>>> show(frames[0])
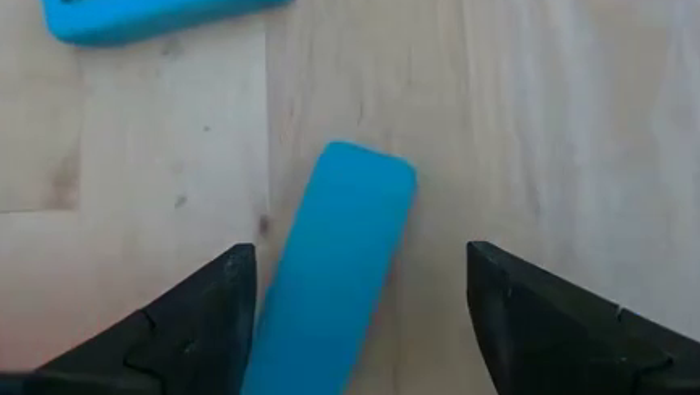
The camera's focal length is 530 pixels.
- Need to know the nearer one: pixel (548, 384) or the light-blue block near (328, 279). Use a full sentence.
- Between pixel (548, 384) and the light-blue block near (328, 279), the one that comes first in depth is pixel (548, 384).
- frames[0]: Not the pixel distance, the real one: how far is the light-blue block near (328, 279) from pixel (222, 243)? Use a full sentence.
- A string stretched from the light-blue block near (328, 279) to pixel (222, 243) would measure 29 mm.
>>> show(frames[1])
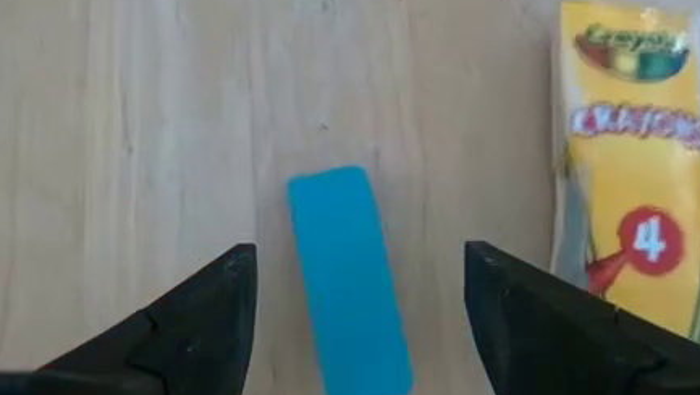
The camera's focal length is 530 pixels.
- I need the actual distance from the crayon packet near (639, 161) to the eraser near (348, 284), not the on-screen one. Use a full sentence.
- The actual distance between the crayon packet near (639, 161) and the eraser near (348, 284) is close to 79 mm.
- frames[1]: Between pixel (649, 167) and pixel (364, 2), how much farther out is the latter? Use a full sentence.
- The depth gap between pixel (649, 167) and the farther pixel (364, 2) is 21 mm.
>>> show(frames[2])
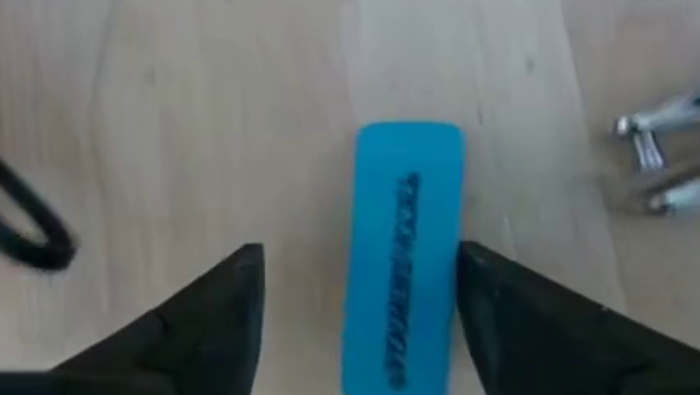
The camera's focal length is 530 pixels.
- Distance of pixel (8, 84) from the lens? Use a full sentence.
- Looking through the camera, pixel (8, 84) is about 126 mm away.
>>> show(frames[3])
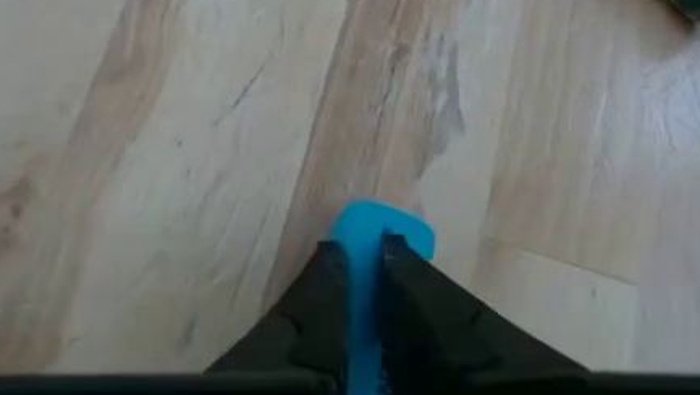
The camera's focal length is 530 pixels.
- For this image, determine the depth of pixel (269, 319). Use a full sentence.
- The range from the camera to pixel (269, 319) is 72 mm.
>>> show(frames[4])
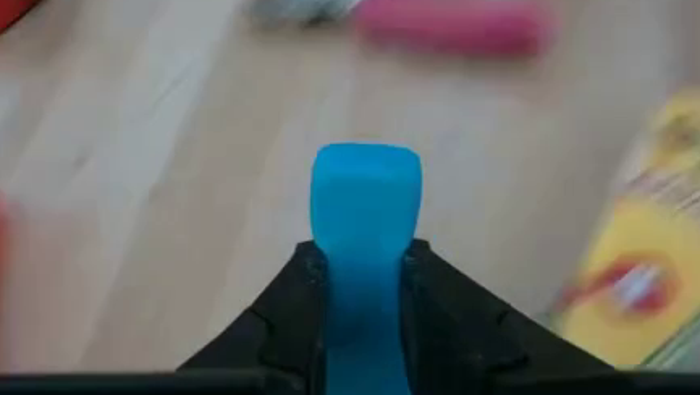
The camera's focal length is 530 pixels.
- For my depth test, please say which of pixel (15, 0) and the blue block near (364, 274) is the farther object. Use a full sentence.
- Comparing pixel (15, 0) with the blue block near (364, 274), the object at greater depth is pixel (15, 0).
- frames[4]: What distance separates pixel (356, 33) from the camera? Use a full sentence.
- The estimated depth of pixel (356, 33) from the camera is 238 mm.
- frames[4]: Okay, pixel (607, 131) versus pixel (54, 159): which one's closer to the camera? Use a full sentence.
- When pixel (607, 131) and pixel (54, 159) are compared by distance to the camera, the closer is pixel (607, 131).
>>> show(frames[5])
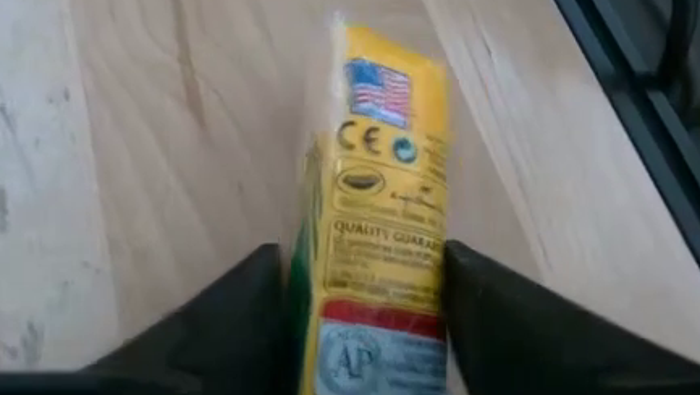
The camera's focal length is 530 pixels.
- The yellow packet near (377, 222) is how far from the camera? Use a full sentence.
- The z-distance from the camera to the yellow packet near (377, 222) is 95 mm.
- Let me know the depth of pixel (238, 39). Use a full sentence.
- The image puts pixel (238, 39) at a depth of 142 mm.
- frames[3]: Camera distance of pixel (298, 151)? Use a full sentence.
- Measured from the camera, pixel (298, 151) is 107 mm away.
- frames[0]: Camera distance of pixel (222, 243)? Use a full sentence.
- Relative to the camera, pixel (222, 243) sits at a depth of 122 mm.
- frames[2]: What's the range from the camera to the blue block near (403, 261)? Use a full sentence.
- The depth of the blue block near (403, 261) is 106 mm.
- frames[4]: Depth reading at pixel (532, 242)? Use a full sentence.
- The z-distance from the camera to pixel (532, 242) is 176 mm.
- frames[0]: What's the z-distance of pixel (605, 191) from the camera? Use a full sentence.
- The distance between the camera and pixel (605, 191) comes out to 121 mm.
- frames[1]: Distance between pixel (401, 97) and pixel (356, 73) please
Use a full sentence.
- A string stretched from pixel (401, 97) to pixel (356, 73) would measure 15 mm.
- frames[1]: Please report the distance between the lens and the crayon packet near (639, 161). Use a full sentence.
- The crayon packet near (639, 161) has a depth from the camera of 136 mm.
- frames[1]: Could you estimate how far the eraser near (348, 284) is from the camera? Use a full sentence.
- The eraser near (348, 284) appears at a camera distance of 135 mm.
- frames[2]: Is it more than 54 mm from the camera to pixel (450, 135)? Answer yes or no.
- yes
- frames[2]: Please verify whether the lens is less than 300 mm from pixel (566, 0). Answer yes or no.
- yes
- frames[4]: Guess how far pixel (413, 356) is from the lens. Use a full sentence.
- The distance between the lens and pixel (413, 356) is 89 mm.
